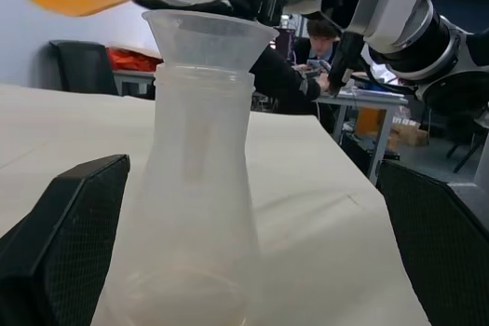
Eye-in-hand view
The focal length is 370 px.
What size is the funnel along its longest edge, in cm? Leave out the unit. Answer: 4.4
Width of the funnel please. Give it in cm. Leave out the unit. Answer: 2.0
